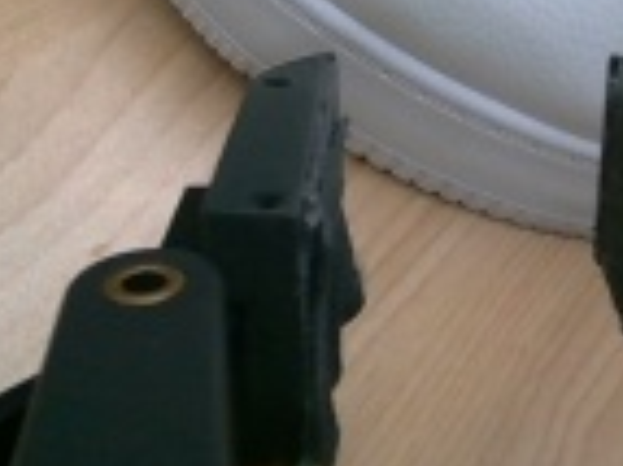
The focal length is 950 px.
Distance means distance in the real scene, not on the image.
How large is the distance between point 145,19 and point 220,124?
26 mm

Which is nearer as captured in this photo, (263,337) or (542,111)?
(263,337)

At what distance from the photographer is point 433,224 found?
0.184 m

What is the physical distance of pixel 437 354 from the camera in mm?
174

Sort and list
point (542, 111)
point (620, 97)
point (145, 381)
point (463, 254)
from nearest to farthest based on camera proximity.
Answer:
point (145, 381), point (620, 97), point (542, 111), point (463, 254)

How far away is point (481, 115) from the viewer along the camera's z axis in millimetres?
161

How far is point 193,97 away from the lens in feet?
0.589

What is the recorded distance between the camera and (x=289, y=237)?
76 mm

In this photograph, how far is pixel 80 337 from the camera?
6.9 cm

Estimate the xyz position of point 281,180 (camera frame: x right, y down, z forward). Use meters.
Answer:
(-0.002, -0.005, 0.081)

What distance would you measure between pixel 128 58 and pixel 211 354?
12.3cm

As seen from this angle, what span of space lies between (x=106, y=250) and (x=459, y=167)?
0.064 m

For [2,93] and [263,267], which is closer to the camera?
[263,267]

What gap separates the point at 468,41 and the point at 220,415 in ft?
0.346

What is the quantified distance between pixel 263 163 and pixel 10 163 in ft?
0.307

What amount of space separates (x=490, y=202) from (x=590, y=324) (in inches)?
1.24

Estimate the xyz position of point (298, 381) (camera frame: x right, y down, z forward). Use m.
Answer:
(-0.001, 0.012, 0.080)

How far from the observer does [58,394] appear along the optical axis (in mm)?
64

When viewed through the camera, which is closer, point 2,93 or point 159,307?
point 159,307

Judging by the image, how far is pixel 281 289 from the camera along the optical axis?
0.078 metres

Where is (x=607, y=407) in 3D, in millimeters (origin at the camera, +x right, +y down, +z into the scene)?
(56, 33, 180)

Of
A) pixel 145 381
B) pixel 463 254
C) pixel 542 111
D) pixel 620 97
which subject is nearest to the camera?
pixel 145 381

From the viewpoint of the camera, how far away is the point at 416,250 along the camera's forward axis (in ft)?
0.592
